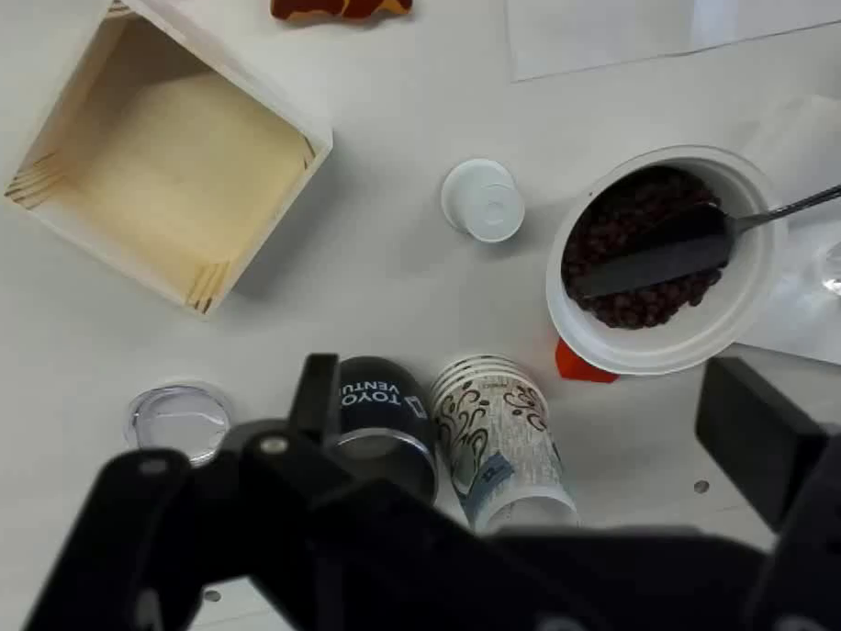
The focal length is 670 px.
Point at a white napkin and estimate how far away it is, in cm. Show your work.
Position in the image: (591, 18)
Edges: (508, 24), (817, 24)
Size in the image = 817 - 508 = 309 px
Real size ≈ 19.7 cm
Depth = focal length × real size / size in the image = 670 × 19.7 / 309 = 42.7 cm
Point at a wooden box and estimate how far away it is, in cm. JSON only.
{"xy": [175, 156], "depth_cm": 42.2}
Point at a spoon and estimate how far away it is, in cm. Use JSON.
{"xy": [685, 246], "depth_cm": 45.2}
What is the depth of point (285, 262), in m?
0.46
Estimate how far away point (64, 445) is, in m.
0.51
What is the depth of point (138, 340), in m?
0.47
